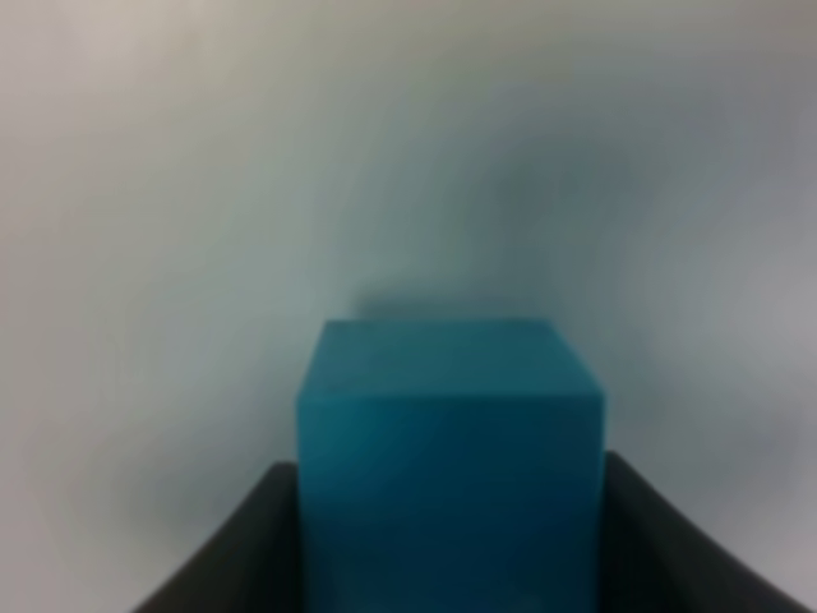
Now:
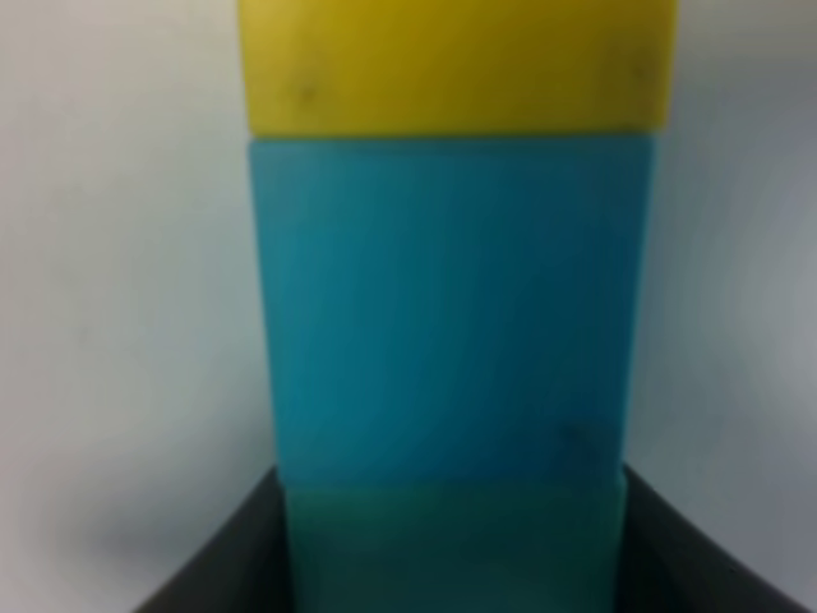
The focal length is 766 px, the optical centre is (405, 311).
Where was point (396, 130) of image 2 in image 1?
out of view
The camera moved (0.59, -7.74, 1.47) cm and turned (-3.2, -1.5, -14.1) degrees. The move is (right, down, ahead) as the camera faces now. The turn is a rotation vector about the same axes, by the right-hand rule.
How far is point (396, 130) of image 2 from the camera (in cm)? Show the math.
Same point in image 1: out of view, so can't triangulate
Estimated depth ≈ 8.2 cm
